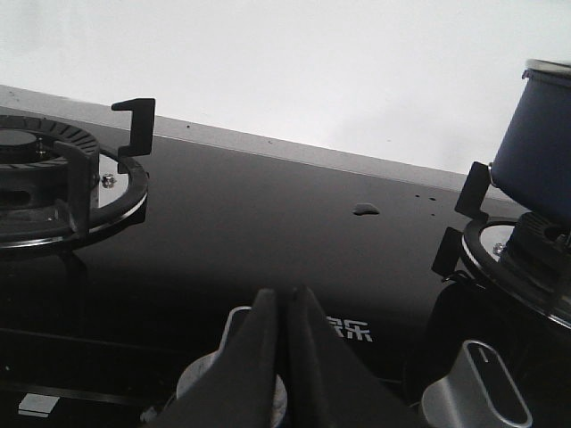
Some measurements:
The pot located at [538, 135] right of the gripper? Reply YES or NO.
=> YES
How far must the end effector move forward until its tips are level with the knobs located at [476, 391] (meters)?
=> 0.027m
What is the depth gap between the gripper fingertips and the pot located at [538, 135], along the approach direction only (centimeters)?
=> 20.3cm
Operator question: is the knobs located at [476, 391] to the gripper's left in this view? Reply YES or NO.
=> NO
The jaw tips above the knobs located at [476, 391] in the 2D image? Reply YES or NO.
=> YES
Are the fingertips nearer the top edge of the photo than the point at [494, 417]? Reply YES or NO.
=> YES
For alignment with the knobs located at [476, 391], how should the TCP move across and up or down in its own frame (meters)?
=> 0.070m to the right and 0.051m down
